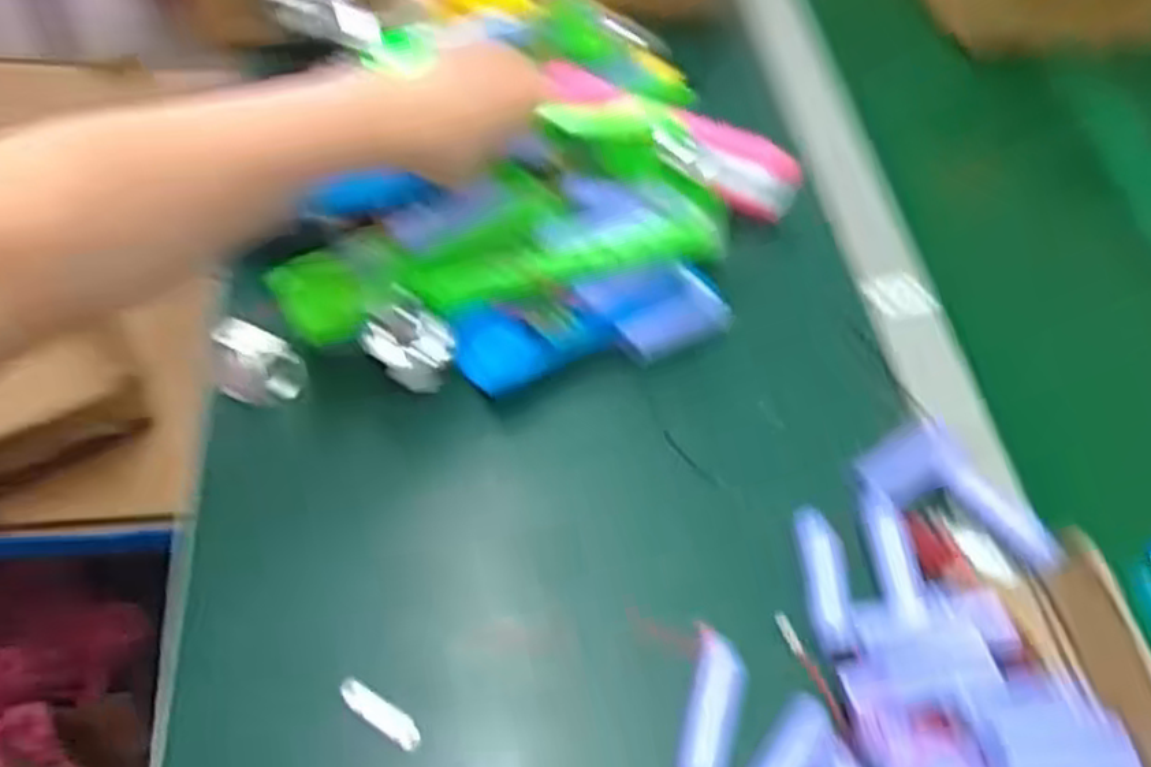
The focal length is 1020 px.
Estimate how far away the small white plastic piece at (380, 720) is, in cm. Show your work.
Opposite edges: (339, 686), (420, 743)
Physical size: about 4.5 cm
Size in pixels = sqrt((420 - 339)^2 + (743 - 686)^2) = 99 px
Distance = focal length * physical size / size in pixels = 1020 * 4.5 / 99 = 46.4 cm
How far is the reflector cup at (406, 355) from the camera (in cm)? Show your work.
Opposite edges: (358, 343), (454, 343)
Physical size: about 5.3 cm
Size in pixels = 454 - 358 = 96 px
Distance = focal length * physical size / size in pixels = 1020 * 5.3 / 96 = 56.3 cm
